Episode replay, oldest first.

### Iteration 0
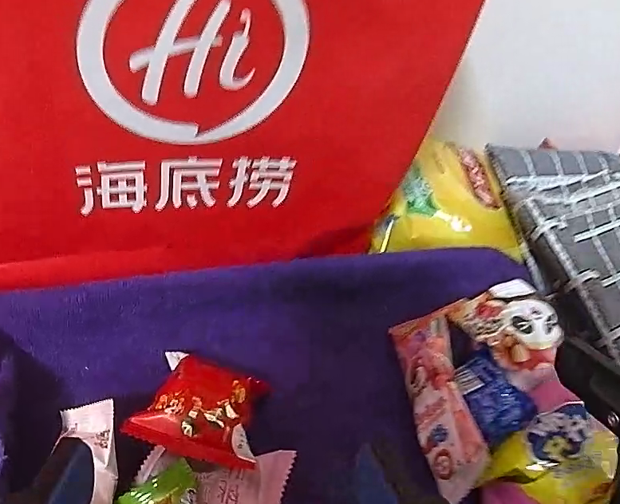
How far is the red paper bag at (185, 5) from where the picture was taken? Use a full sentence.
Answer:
The depth at the red paper bag at (185, 5) is 14.8 centimetres.
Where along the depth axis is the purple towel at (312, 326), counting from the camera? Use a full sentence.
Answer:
The z-distance from the camera to the purple towel at (312, 326) is 27.4 centimetres.
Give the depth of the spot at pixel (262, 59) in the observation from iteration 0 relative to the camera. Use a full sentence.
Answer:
The depth of the spot at pixel (262, 59) in the observation from iteration 0 is 17.4 centimetres.
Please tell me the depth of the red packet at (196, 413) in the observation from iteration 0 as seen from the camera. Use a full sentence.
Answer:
Looking through the camera, the red packet at (196, 413) in the observation from iteration 0 is about 18.8 centimetres away.

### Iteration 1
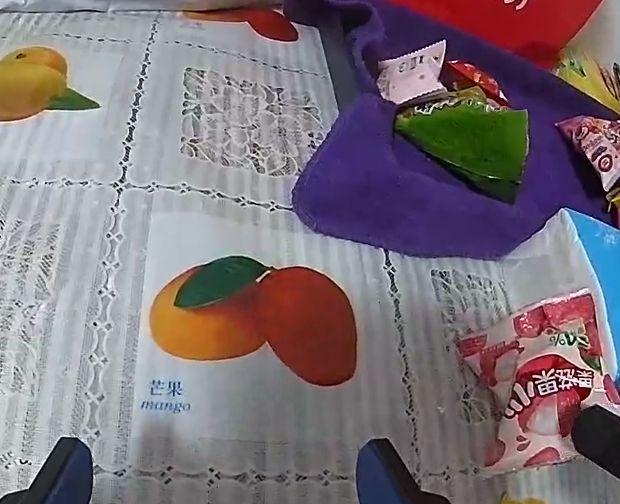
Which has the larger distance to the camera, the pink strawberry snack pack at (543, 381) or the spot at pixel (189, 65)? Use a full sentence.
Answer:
Between the pink strawberry snack pack at (543, 381) and the spot at pixel (189, 65), the one lying at greater depth is the spot at pixel (189, 65).
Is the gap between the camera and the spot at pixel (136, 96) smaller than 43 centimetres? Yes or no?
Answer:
Yes.
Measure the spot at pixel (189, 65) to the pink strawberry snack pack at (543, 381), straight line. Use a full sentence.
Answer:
Going straight from the spot at pixel (189, 65) to the pink strawberry snack pack at (543, 381) covers 24.4 centimetres.

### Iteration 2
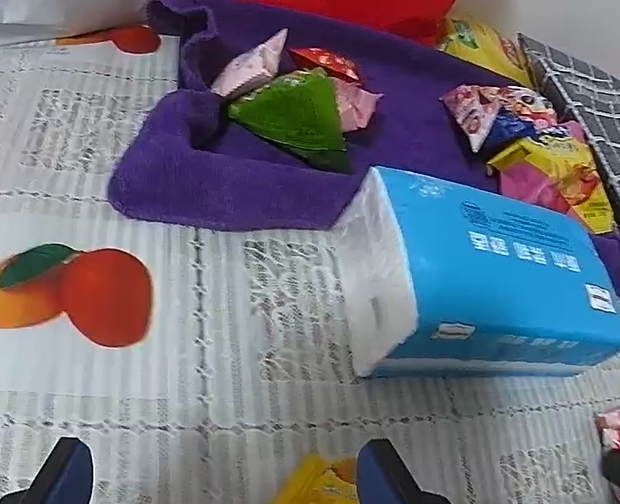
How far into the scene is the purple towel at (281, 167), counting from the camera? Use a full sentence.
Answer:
The depth at the purple towel at (281, 167) is 23.7 centimetres.

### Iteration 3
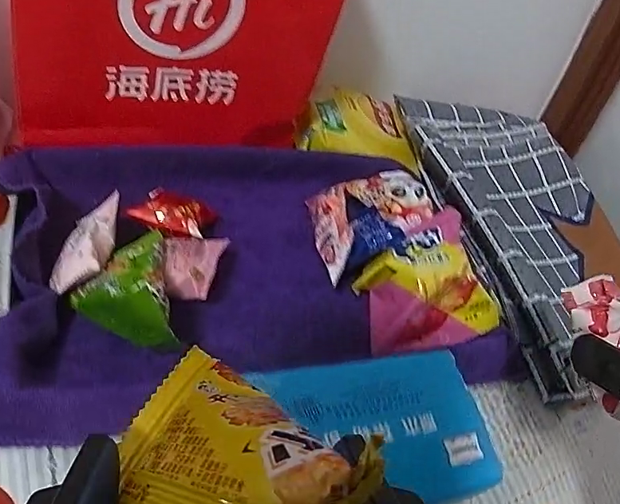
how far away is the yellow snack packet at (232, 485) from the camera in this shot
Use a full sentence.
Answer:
The yellow snack packet at (232, 485) sits 8.8 centimetres from the camera.
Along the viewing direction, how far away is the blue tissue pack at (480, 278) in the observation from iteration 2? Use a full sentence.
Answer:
The range from the camera to the blue tissue pack at (480, 278) in the observation from iteration 2 is 20.5 centimetres.
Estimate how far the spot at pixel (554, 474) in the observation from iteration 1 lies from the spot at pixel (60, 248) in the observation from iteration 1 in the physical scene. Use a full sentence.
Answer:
The distance separating the spot at pixel (60, 248) in the observation from iteration 1 and the spot at pixel (554, 474) in the observation from iteration 1 is roughly 24.1 centimetres.
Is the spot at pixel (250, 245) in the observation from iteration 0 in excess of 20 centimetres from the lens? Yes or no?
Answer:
Yes.
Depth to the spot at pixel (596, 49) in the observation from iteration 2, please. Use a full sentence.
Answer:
The picture puts the spot at pixel (596, 49) in the observation from iteration 2 at a depth of 56.4 centimetres.
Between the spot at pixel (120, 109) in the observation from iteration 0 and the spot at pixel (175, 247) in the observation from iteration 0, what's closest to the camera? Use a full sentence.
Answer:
Of the spot at pixel (120, 109) in the observation from iteration 0 and the spot at pixel (175, 247) in the observation from iteration 0, the shallower in depth is the spot at pixel (120, 109) in the observation from iteration 0.
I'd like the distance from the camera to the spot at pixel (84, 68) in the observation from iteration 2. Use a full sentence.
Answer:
Looking through the camera, the spot at pixel (84, 68) in the observation from iteration 2 is about 30.1 centimetres away.
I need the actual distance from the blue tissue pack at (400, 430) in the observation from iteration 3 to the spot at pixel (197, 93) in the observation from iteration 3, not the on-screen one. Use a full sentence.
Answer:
From the blue tissue pack at (400, 430) in the observation from iteration 3 to the spot at pixel (197, 93) in the observation from iteration 3 it is 26.9 centimetres.
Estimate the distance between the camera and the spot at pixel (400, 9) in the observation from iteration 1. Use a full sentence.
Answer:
Seen from the camera, the spot at pixel (400, 9) in the observation from iteration 1 lies at a depth of 34.1 centimetres.
